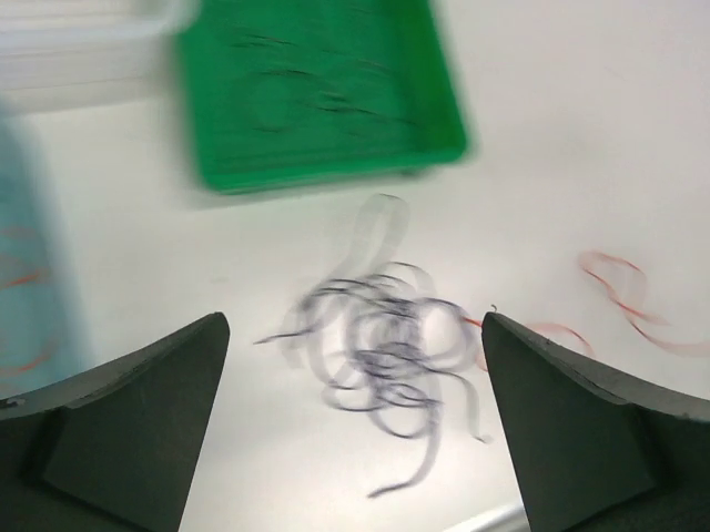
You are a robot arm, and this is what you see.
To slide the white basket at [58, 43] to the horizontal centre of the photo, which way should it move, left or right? right
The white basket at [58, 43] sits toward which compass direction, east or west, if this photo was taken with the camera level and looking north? west
